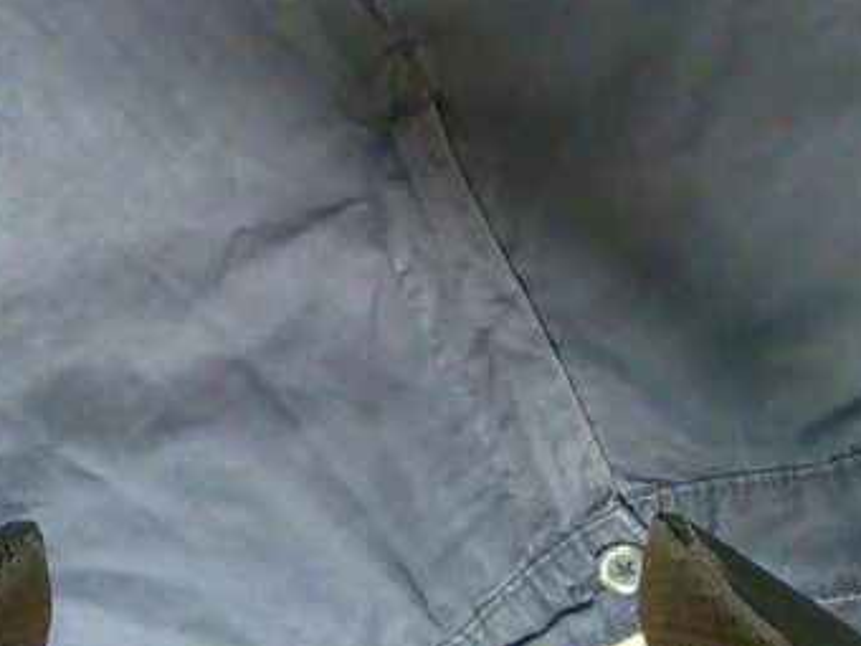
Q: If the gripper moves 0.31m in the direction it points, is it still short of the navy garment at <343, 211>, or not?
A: no
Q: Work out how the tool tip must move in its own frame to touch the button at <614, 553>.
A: 0.088m right, 0.118m down and 0.135m forward
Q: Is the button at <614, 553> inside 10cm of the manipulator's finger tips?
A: no
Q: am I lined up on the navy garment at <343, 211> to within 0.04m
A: yes
